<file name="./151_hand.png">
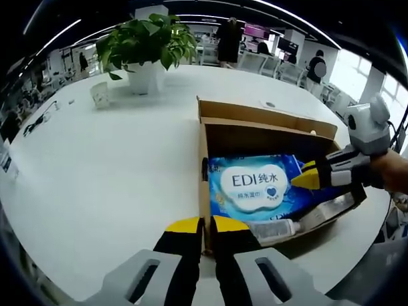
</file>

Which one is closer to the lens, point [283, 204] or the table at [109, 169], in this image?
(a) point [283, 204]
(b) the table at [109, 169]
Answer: a
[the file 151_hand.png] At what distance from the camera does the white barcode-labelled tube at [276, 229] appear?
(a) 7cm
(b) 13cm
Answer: b
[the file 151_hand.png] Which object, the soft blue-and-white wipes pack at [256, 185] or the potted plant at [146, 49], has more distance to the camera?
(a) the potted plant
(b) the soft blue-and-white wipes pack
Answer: a
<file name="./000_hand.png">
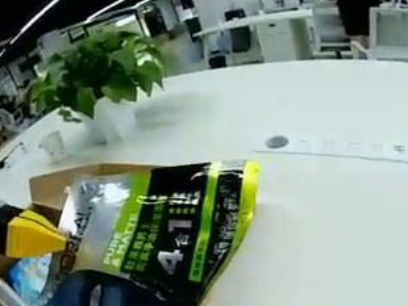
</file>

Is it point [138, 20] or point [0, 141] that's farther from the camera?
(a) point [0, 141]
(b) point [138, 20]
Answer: b
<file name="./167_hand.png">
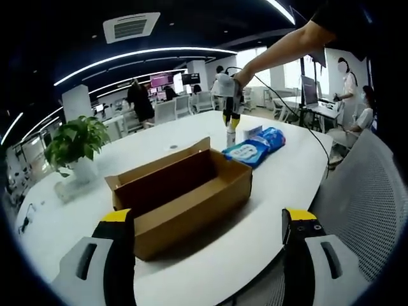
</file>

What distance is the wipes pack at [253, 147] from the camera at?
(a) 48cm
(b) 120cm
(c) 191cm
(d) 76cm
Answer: a
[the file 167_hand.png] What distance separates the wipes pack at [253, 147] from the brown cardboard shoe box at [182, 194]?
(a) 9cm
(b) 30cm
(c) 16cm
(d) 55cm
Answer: b
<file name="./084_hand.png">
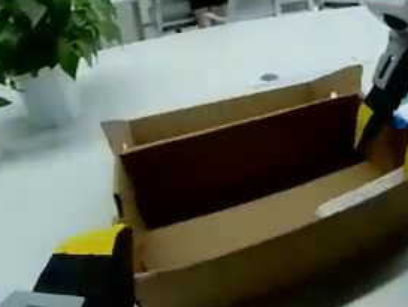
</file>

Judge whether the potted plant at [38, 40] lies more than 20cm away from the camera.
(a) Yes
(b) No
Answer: a
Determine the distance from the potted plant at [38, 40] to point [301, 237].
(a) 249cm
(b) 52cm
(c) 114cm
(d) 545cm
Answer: b
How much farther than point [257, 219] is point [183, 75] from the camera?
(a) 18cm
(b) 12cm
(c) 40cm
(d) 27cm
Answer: c
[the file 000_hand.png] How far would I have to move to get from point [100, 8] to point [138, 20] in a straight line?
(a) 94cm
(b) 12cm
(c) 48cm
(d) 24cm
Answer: a
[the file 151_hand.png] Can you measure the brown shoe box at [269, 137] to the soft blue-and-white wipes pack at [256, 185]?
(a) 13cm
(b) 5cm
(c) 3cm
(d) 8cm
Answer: d
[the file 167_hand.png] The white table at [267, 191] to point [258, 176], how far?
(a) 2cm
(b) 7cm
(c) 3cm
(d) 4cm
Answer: b
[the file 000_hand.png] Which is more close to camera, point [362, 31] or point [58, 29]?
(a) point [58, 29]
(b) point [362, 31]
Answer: b
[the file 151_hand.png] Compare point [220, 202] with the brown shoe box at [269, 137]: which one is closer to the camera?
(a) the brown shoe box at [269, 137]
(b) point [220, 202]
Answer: b
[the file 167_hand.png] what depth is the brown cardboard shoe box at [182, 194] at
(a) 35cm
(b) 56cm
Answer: a
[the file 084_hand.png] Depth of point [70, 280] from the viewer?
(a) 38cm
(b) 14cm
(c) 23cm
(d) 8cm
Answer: d
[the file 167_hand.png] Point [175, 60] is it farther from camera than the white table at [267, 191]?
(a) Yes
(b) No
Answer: a
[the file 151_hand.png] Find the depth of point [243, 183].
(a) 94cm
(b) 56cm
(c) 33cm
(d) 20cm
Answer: d
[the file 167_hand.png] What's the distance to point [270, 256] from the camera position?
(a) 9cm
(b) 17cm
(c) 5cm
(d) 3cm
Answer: b
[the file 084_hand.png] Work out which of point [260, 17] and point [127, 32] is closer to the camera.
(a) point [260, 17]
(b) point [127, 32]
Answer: a
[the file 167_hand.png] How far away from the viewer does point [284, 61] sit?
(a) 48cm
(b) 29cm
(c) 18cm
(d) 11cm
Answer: b
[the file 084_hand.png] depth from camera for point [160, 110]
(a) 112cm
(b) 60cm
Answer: b
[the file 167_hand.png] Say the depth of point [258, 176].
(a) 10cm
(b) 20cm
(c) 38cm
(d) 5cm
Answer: c
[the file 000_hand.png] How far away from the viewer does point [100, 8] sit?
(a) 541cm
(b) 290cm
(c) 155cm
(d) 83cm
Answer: a
